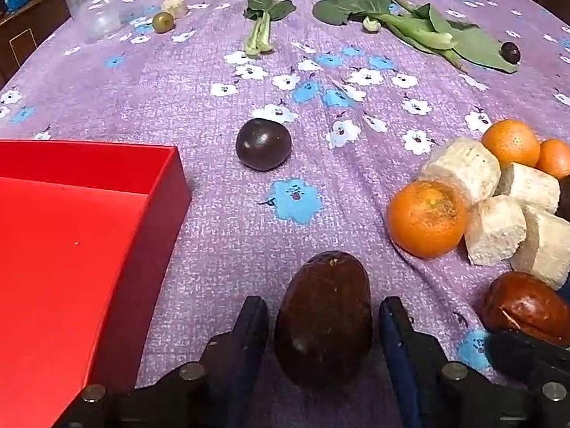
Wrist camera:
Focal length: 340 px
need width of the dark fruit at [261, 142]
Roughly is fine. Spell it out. twenty-nine millimetres
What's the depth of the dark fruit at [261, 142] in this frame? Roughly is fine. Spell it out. one hundred sixty-three millimetres
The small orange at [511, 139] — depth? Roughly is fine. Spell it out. one hundred fifty-eight millimetres
